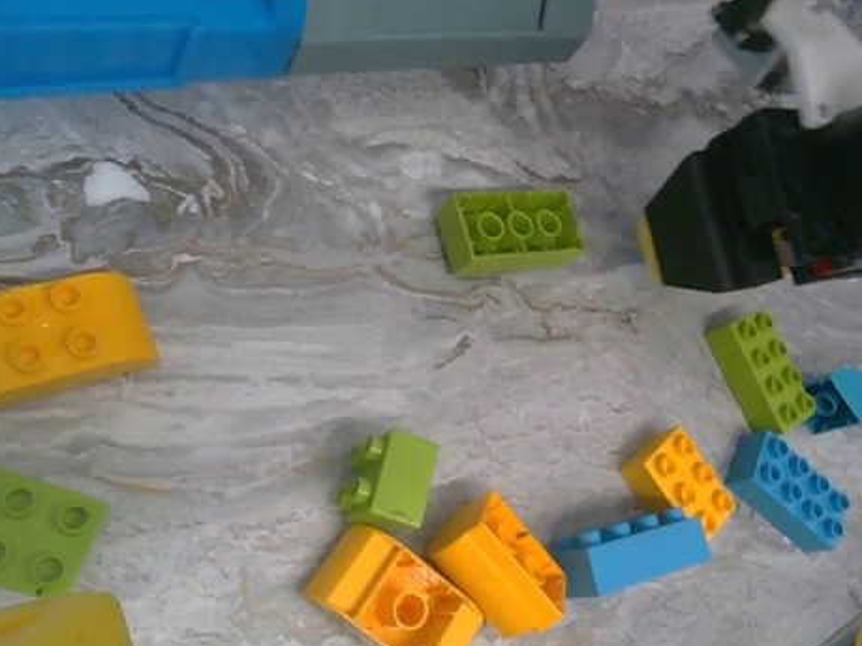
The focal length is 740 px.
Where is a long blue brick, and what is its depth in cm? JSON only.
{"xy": [769, 477], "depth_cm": 36.0}
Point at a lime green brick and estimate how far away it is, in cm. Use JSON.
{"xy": [748, 348], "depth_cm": 38.8}
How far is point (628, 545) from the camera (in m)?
0.297
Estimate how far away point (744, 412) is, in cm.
39.4
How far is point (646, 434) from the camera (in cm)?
36.0
